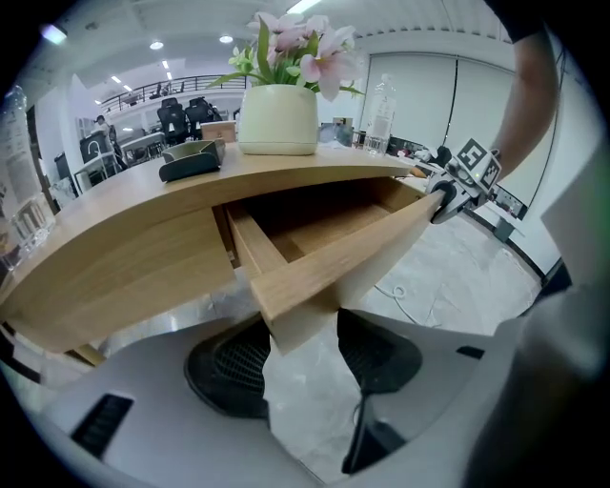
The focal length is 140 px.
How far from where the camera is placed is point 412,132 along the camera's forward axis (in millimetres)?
1912

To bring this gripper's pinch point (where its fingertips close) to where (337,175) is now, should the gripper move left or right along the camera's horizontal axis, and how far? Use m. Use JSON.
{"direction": "right", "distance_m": 0.026}

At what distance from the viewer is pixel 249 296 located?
514mm

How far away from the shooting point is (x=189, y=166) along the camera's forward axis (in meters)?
0.08

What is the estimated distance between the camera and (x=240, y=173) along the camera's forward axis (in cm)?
8.6

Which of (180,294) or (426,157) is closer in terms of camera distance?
(180,294)

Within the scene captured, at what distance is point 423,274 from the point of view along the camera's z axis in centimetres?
62.1

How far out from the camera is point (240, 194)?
92 millimetres

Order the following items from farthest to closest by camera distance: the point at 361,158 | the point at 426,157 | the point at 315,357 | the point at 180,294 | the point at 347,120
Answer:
1. the point at 347,120
2. the point at 426,157
3. the point at 315,357
4. the point at 361,158
5. the point at 180,294

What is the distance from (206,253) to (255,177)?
0.298 ft

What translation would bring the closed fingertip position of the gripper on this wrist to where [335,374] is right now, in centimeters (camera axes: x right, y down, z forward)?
(8.6, 32.7, 21.2)

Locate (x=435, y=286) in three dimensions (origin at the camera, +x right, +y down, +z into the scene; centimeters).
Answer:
(66.6, 22.6, 56.1)

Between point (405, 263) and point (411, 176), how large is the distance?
1672mm

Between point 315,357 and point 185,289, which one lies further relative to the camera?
point 315,357

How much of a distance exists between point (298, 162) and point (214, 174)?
0.233 ft

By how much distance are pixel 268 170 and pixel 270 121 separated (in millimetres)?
83

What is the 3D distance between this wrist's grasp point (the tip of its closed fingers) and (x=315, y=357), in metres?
0.38

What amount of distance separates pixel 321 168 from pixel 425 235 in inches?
47.48

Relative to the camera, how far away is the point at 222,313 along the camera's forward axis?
1.474ft

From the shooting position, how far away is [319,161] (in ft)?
0.43

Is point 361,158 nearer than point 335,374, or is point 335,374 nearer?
point 361,158

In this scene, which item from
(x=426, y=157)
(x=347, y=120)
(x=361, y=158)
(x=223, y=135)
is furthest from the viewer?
(x=347, y=120)

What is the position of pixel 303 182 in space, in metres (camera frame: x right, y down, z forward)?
(0.000, -0.049, 0.114)

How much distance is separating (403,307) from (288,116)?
2.243 ft

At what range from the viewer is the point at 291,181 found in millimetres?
107

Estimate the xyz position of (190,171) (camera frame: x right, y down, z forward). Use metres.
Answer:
(-0.083, -0.052, 0.083)

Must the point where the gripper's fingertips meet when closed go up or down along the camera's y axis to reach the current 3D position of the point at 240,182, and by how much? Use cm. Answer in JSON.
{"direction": "up", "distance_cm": 9.3}
